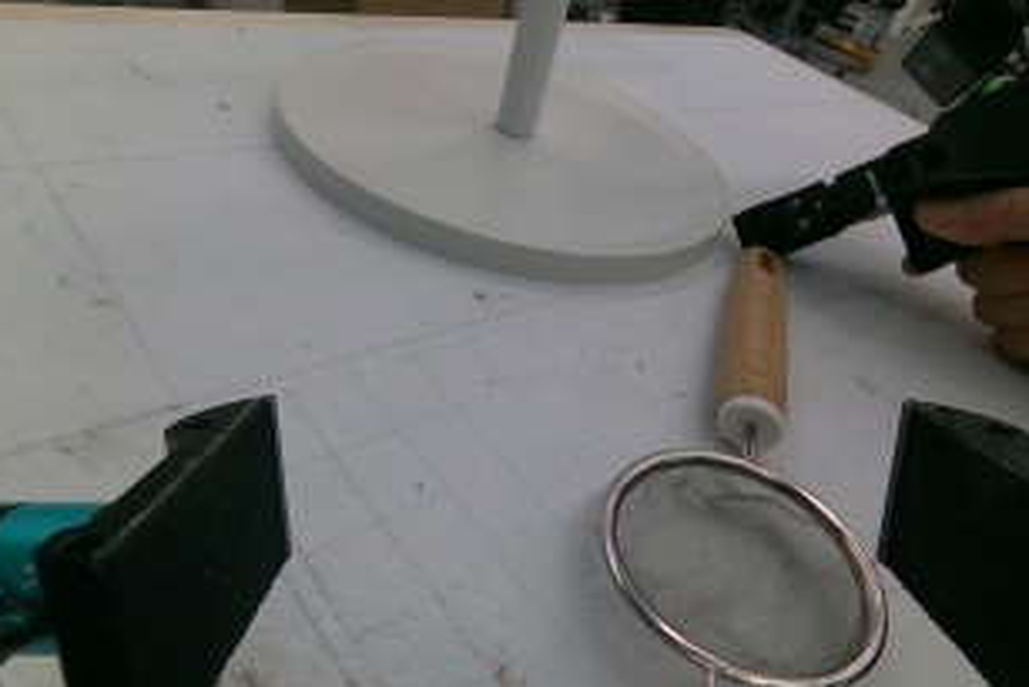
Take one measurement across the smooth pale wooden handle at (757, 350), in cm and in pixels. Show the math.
True size ≈ 2.4 cm
Edges: (715, 350), (789, 350)
Apparent size = 789 − 715 = 74 px
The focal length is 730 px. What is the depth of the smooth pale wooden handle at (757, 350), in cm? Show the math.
Depth = focal length × true size / apparent size = 730 × 2.4 / 74 = 23.7 cm
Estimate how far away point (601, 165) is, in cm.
33.1
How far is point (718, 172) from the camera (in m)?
0.361
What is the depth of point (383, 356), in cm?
21.8
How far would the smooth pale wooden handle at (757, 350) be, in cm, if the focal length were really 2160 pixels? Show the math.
Depth = focal length × true size / apparent size = 2160 × 2.4 / 74 = 70.1 cm
